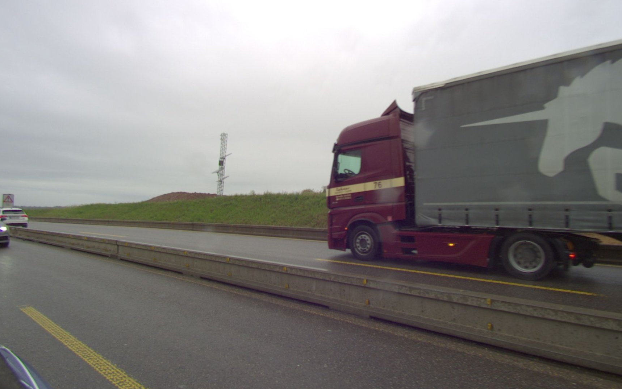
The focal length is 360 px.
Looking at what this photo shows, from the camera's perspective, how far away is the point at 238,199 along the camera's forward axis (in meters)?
34.3

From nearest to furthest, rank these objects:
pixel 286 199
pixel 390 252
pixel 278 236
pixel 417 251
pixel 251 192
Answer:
pixel 417 251
pixel 390 252
pixel 278 236
pixel 286 199
pixel 251 192

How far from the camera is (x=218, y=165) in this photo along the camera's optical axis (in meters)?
53.0

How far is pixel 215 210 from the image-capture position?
33498 mm

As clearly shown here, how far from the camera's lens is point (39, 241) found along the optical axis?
1492 centimetres

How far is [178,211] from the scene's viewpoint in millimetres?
37148

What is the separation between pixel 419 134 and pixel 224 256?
626 centimetres

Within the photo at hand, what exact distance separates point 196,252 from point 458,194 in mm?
7802

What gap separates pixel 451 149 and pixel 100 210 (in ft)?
175

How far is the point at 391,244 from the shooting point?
877 cm

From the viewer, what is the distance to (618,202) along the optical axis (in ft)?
19.3

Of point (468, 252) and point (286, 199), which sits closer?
point (468, 252)

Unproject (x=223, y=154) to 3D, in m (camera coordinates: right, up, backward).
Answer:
(-12.81, 5.75, -53.43)

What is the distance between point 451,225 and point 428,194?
94 centimetres

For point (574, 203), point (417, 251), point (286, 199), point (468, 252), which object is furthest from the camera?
point (286, 199)

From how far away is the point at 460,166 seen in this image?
7.54 meters

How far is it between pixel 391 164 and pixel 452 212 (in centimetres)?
186

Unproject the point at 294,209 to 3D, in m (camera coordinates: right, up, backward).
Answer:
(-1.22, -1.06, -27.08)

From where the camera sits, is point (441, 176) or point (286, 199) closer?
point (441, 176)

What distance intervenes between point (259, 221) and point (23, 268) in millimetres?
18930

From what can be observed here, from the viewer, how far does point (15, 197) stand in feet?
179

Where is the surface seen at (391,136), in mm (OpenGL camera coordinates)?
(1960, 1356, -8756)

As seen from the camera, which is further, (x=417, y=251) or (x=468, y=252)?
(x=417, y=251)
